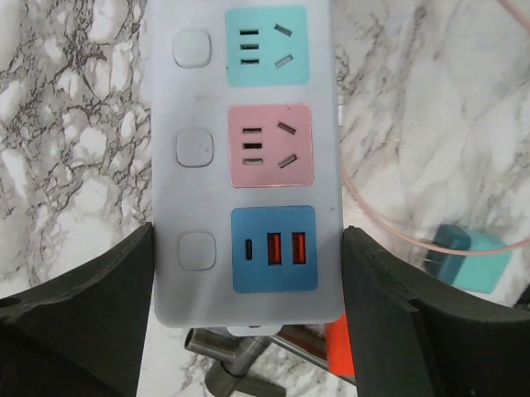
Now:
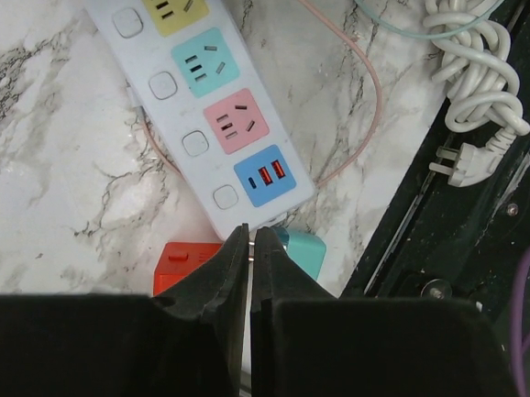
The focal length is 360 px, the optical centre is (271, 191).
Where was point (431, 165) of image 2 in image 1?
out of view
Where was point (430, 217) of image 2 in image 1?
out of view
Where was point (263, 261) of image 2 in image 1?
on the gripper
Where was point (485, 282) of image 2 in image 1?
out of view
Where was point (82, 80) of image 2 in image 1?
hidden
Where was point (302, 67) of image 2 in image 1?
[479, 78]
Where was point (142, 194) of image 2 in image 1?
hidden
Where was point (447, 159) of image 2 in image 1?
out of view
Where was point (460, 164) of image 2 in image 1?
out of view
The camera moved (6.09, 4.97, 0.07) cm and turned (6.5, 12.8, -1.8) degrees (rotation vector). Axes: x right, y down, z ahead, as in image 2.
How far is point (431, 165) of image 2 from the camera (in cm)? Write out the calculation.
Match in image 1: out of view, so can't triangulate
Depth: about 29.3 cm
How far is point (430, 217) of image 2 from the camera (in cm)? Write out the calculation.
Match in image 1: out of view, so can't triangulate
Depth: about 31.0 cm
